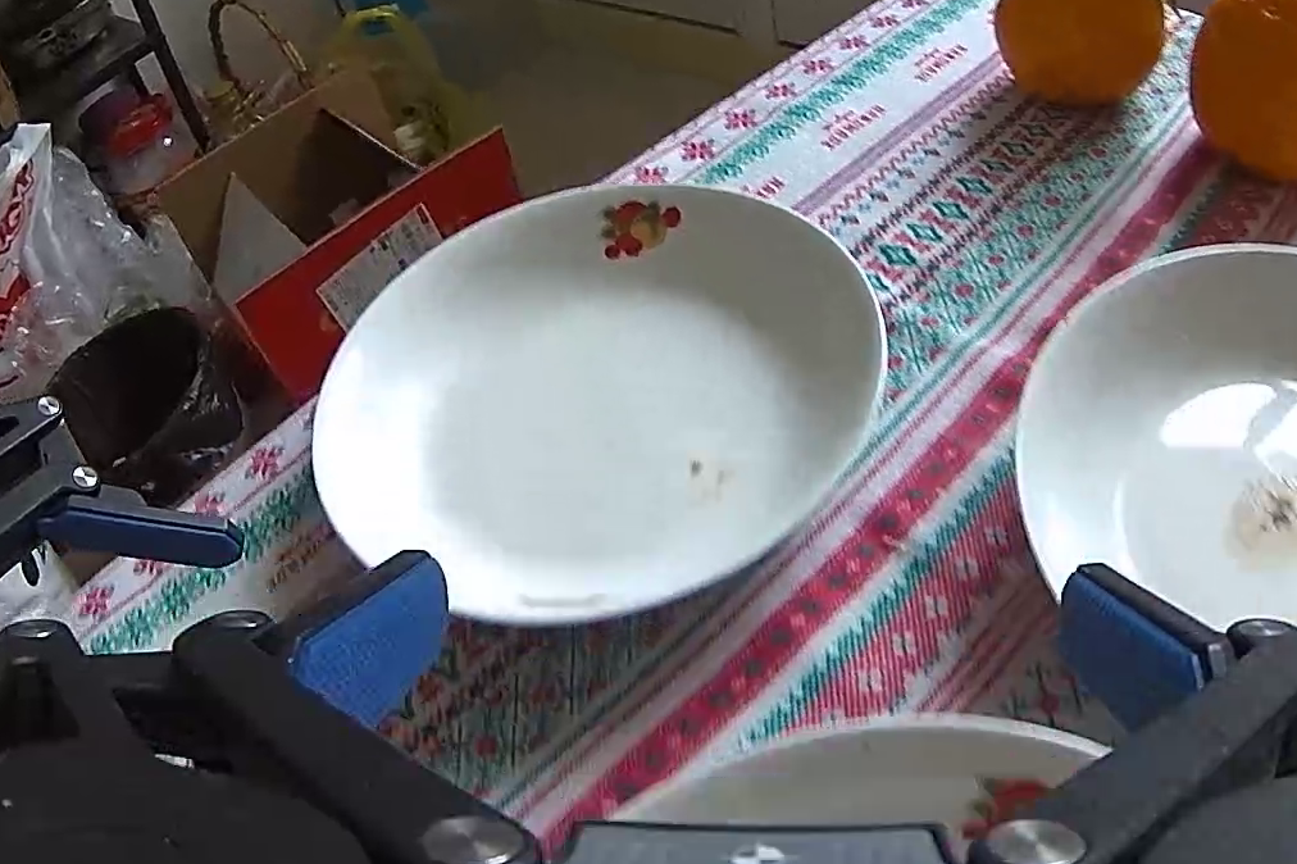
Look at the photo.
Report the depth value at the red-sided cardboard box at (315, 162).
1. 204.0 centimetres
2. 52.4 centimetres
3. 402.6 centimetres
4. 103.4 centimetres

4. 103.4 centimetres

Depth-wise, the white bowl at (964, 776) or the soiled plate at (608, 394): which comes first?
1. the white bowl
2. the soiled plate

1. the white bowl

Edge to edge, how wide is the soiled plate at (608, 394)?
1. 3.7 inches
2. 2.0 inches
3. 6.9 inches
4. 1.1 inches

3. 6.9 inches

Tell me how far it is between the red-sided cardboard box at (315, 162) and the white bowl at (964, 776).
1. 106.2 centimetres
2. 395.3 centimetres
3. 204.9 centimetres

1. 106.2 centimetres

